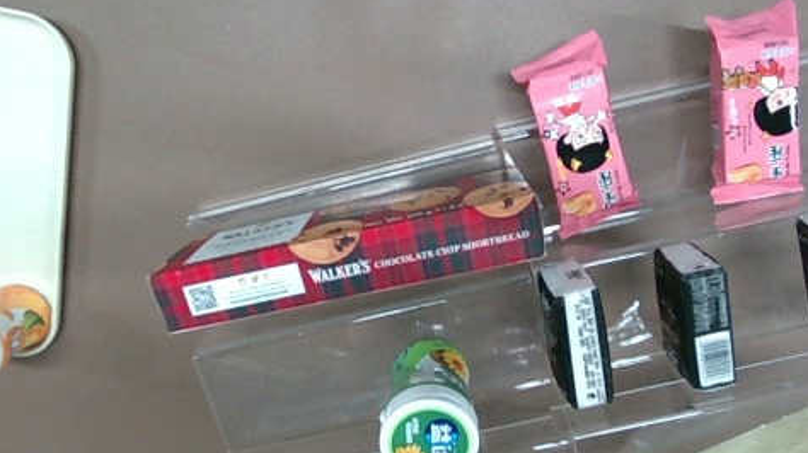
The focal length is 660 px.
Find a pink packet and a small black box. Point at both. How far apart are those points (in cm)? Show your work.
Pink packet: at (566, 84), depth ≈ 41.1 cm
Small black box: at (691, 281), depth ≈ 36.0 cm
Gap in the image plane ≈ 13.4 cm
Depth gap = 41.1 - 36.0 = 5.1 cm
Total distance = √(gap in the image plane² + depth gap²) = √(13.4² + 5.1²) = 14.3 cm
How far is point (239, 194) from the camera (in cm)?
49.8
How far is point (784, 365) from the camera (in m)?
0.530
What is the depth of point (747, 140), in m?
0.419
